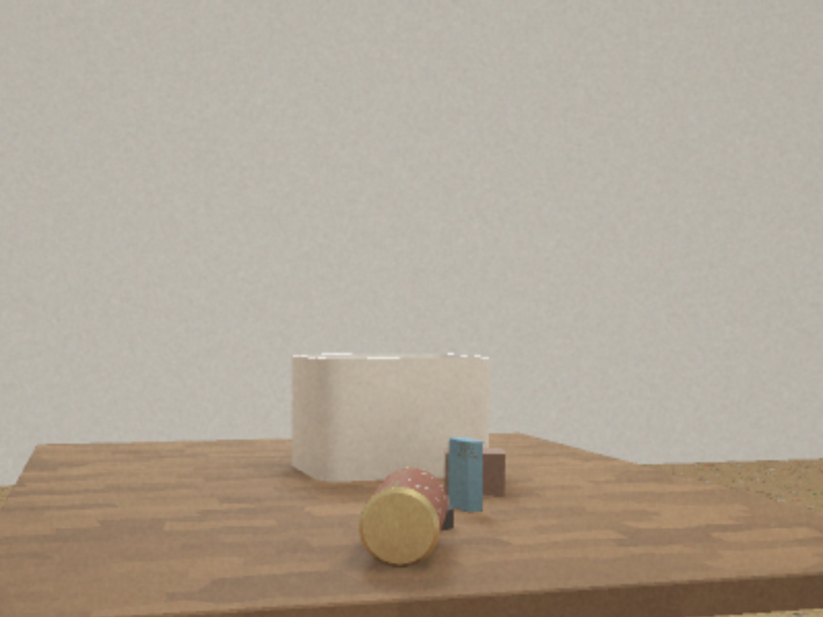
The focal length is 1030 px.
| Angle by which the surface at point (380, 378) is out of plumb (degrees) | 0 |
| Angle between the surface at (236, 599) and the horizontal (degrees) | 1 |
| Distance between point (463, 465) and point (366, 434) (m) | 0.231 |
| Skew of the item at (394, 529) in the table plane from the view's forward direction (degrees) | 5 |
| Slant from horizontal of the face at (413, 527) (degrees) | 90 |
